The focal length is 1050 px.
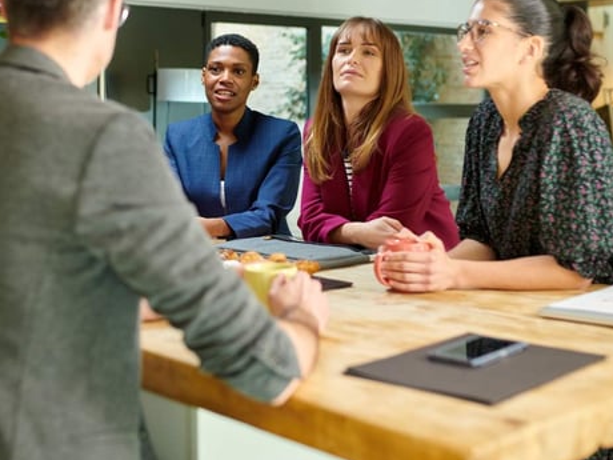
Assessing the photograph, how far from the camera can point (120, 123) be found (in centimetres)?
122

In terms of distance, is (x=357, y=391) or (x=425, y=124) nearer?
(x=357, y=391)

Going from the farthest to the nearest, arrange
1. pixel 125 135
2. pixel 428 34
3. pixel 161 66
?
pixel 428 34 > pixel 161 66 > pixel 125 135

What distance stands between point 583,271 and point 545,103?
38cm

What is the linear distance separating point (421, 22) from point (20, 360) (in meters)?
8.37

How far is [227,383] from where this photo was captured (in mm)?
1362

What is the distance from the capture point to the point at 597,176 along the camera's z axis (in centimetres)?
220

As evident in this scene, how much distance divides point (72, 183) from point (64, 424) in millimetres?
292

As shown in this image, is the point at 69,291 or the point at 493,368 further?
the point at 493,368

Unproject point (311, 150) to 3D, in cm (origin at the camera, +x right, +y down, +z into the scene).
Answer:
(1, -24, 319)

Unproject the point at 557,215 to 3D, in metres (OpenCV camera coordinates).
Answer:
(0.52, -0.03, 2.22)

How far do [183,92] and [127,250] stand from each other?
586 cm

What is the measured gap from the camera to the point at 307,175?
10.4ft

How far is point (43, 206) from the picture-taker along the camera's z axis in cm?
119

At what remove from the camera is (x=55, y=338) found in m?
1.23

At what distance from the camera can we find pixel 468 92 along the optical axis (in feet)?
34.5

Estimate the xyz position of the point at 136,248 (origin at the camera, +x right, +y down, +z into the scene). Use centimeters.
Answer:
(-20, 2, 121)

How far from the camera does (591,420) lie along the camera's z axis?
137cm

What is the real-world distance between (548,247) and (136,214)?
4.09ft

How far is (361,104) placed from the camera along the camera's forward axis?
3.14m

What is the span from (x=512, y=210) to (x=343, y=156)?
859 millimetres

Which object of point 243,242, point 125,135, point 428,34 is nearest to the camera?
point 125,135

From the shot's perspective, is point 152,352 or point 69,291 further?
point 152,352
